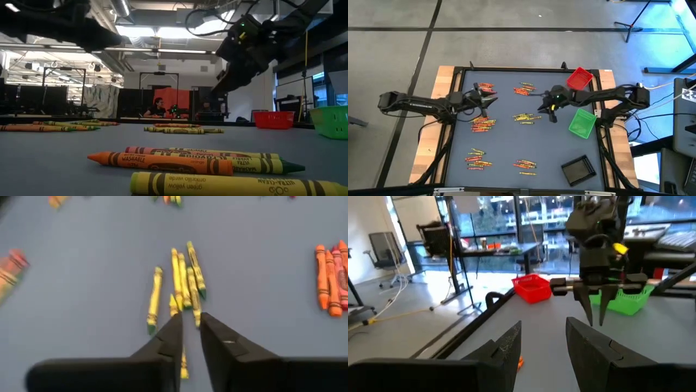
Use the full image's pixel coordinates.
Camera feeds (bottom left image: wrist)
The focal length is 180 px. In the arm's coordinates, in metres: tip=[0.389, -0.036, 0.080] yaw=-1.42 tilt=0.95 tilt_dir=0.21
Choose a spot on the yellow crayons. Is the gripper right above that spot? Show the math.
Yellow crayons: at (184, 282)
Where the gripper would land: (190, 358)
Offset right in the picture: about -0.003 m
Offset up in the picture: about 0.086 m
Picture right, in the arm's axes = (cos(yaw), sin(yaw)) = (cos(-1.42), sin(-1.42)) = (0.150, -0.989)
Picture up, in the arm's axes = (-sin(yaw), cos(yaw)) = (0.989, 0.150)
Move = offset right * picture right + offset up * picture up = -0.003 * (0.150, -0.989) + 0.086 * (0.989, 0.150) = (0.085, 0.016) m
Target = tip + move = (0.389, -0.036) + (0.085, 0.016) = (0.474, -0.020) m
Length of the move = sqrt(0.085^2 + 0.016^2) = 0.086 m
Lined up (within 0.02 m)? 0.086 >= 0.02, so no
